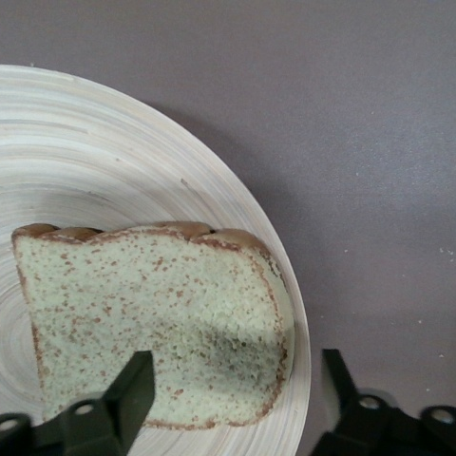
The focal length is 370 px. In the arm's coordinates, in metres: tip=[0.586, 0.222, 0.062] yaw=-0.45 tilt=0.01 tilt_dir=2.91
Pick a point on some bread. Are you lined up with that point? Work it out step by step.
Bread: at (190, 294)
Going straight down, the gripper lands at: (239, 348)
Offset right in the image ≈ -0.024 m
Offset up in the image ≈ 0.026 m
Image right, in the arm's axes = (cos(yaw), sin(yaw)) = (cos(-0.45), sin(-0.45)) = (0.900, -0.435)
Image up, in the arm's axes = (-sin(yaw), cos(yaw)) = (0.435, 0.900)
Move = offset right × image right + offset up × image up = -0.024 × (0.900, -0.435) + 0.026 × (0.435, 0.900) = (-0.010, 0.034) m
Target = tip + move = (0.586, 0.222) + (-0.010, 0.034) = (0.576, 0.256) m
Length of the move = √((-0.010)² + 0.034²) = 0.035 m
Lined up (within 0.02 m)? 0.035 ≥ 0.02, so no
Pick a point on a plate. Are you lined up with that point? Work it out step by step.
Plate: at (55, 147)
Going straight down, the gripper lands at: (239, 348)
Offset right in the image ≈ -0.093 m
Offset up in the image ≈ 0.100 m
Image right, in the arm's axes = (cos(yaw), sin(yaw)) = (cos(-0.45), sin(-0.45)) = (0.900, -0.435)
Image up, in the arm's axes = (-sin(yaw), cos(yaw)) = (0.435, 0.900)
Move = offset right × image right + offset up × image up = -0.093 × (0.900, -0.435) + 0.100 × (0.435, 0.900) = (-0.040, 0.130) m
Target = tip + move = (0.586, 0.222) + (-0.040, 0.130) = (0.546, 0.352) m
Length of the move = √((-0.040)² + 0.130²) = 0.136 m
Lined up (within 0.02 m)? 0.136 ≥ 0.02, so no
